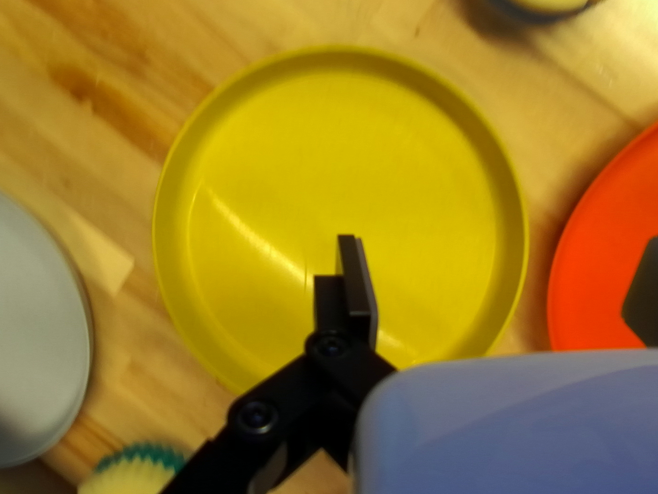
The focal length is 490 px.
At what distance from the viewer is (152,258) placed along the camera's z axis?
1.195 ft

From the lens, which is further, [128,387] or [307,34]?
[128,387]

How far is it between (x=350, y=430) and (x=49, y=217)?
0.348m

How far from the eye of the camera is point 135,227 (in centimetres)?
36.1

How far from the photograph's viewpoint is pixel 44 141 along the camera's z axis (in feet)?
1.160

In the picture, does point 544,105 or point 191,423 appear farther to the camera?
point 191,423

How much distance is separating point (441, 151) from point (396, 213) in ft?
0.163

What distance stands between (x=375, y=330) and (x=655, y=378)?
57mm

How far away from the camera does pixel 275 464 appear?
9.2cm

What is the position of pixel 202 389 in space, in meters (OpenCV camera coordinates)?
(-0.102, 0.115, 0.385)

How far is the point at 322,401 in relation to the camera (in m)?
0.098

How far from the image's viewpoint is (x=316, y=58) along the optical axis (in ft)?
1.010

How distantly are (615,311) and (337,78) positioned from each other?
0.240 m

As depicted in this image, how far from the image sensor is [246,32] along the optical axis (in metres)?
0.322

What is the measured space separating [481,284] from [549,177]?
0.267 feet

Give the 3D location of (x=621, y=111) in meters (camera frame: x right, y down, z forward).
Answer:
(0.179, -0.083, 0.311)

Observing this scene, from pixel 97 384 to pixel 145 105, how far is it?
0.761 feet

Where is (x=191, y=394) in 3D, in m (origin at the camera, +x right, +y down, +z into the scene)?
(-0.112, 0.120, 0.387)

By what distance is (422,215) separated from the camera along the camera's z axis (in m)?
0.334

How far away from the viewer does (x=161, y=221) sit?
33.5 centimetres
